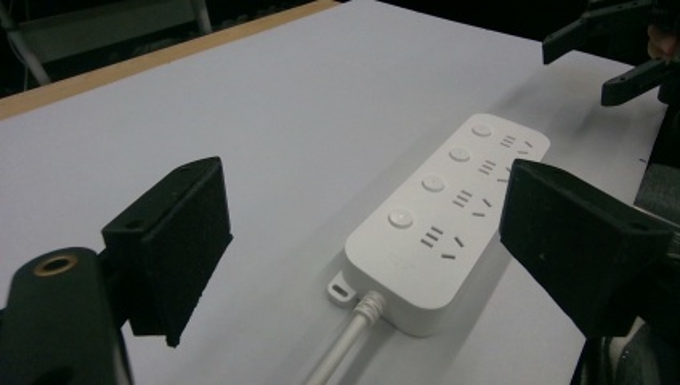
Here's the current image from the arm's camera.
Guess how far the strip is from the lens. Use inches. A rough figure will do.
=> Roughly 9 in
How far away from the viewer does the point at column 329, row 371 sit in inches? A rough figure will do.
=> Roughly 7 in
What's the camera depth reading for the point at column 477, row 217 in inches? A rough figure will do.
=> Roughly 9 in
